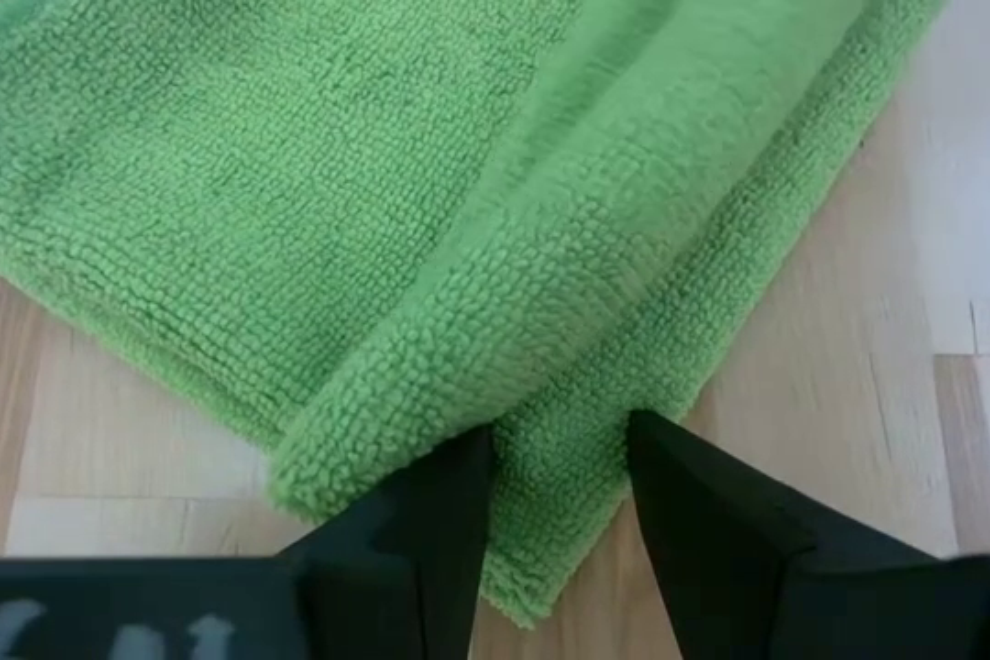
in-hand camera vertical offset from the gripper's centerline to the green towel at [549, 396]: 0.9 cm up
